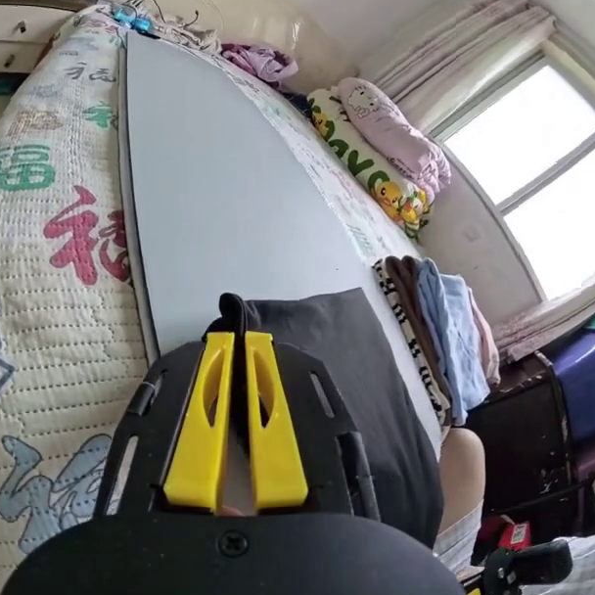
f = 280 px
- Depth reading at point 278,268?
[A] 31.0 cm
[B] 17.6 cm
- [A] 31.0 cm
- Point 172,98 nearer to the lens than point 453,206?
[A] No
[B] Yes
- [B] Yes
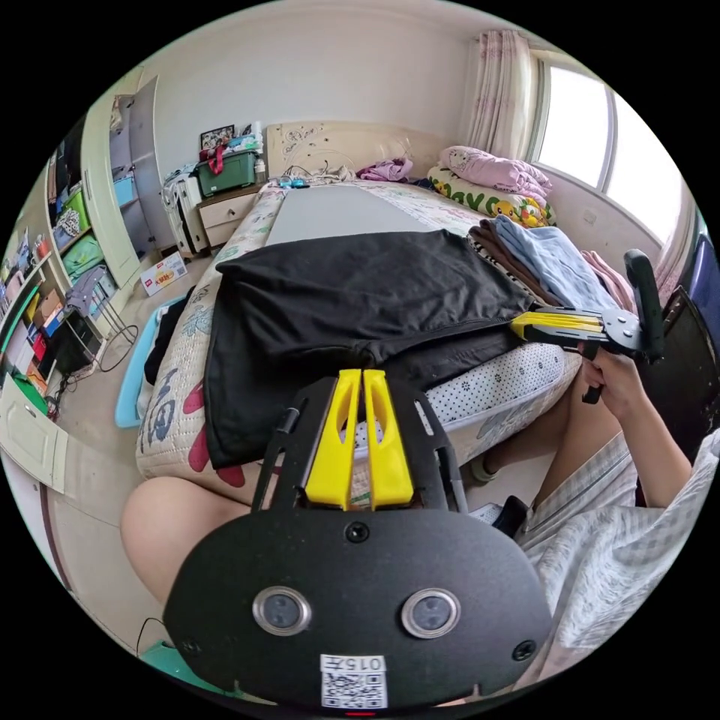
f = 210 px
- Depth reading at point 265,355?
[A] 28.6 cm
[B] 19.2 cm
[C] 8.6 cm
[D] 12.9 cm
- [B] 19.2 cm
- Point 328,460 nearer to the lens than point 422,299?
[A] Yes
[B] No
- [A] Yes
